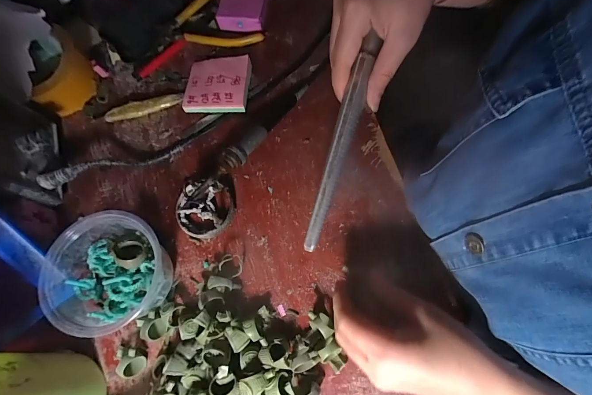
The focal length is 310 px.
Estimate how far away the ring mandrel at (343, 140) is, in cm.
29.5
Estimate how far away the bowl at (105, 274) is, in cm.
31.3
